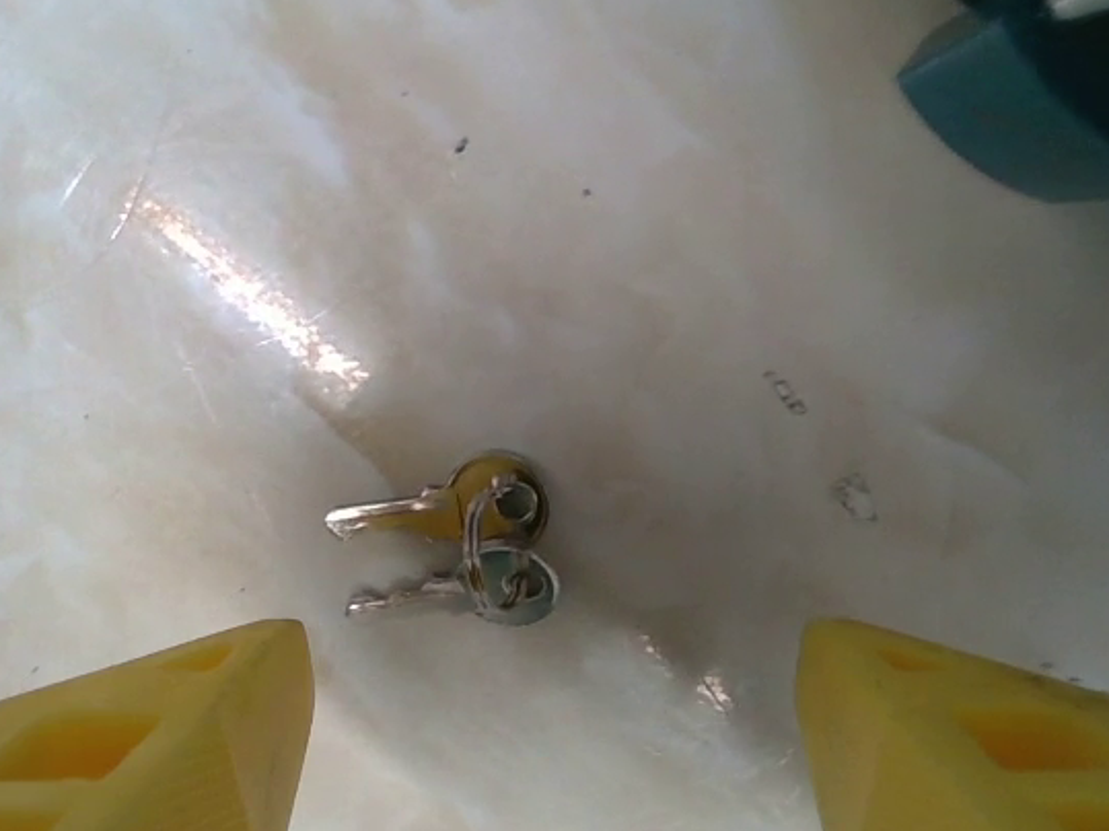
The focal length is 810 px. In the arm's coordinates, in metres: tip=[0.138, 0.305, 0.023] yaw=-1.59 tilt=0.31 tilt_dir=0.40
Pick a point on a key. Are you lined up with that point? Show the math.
Key: pixel (433, 515)
Going straight down, the gripper lands at: (569, 597)
Error right in the picture ≈ -0.018 m
Error up in the picture ≈ 0.012 m
Picture right, in the arm's axes = (cos(yaw), sin(yaw)) = (cos(-1.59), sin(-1.59)) = (-0.019, -1.000)
Picture up, in the arm's axes = (-sin(yaw), cos(yaw)) = (1.000, -0.019)
Move = error right × picture right + error up × picture up = -0.018 × (-0.019, -1.000) + 0.012 × (1.000, -0.019) = (0.012, 0.018) m
Goal = tip + move = (0.138, 0.305) + (0.012, 0.018) = (0.150, 0.323) m
Distance to move = √(0.012² + 0.018²) = 0.022 m
Lined up (within 0.02 m)? 0.022 ≥ 0.02, so no
